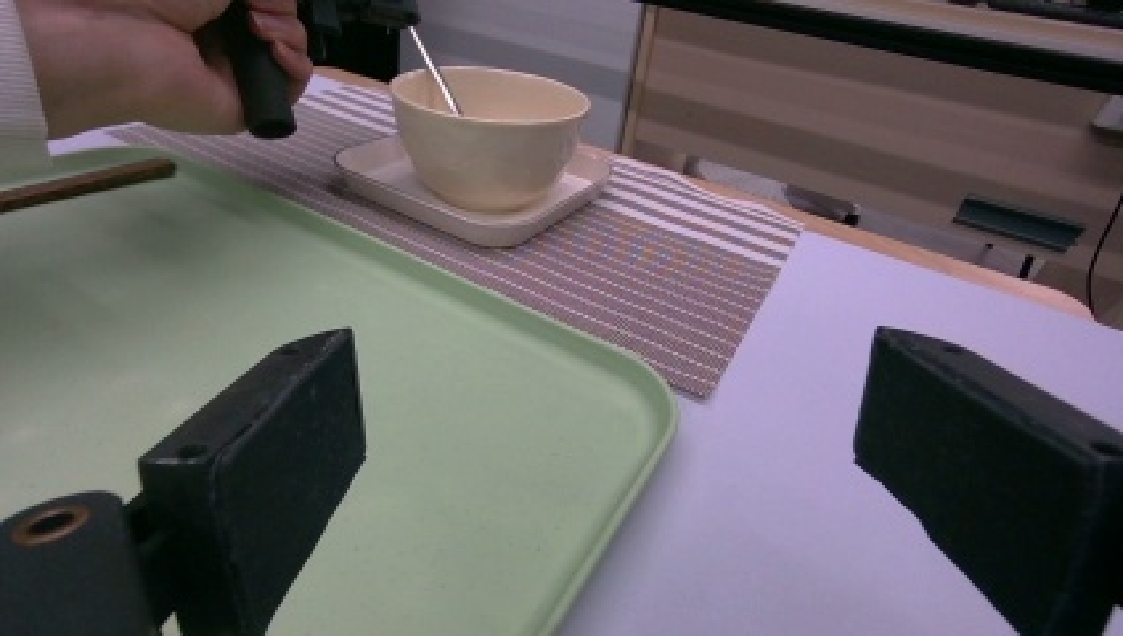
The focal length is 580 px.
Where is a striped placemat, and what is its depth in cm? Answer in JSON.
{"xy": [652, 271], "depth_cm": 33.2}
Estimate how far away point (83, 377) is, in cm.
20.7
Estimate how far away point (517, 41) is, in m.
1.568
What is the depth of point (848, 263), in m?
0.375
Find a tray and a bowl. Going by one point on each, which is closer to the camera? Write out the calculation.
Tray: pixel (170, 274), depth ≈ 26.7 cm
Bowl: pixel (488, 155), depth ≈ 31.8 cm
Compare the depths: 26.7 < 31.8
Answer: tray
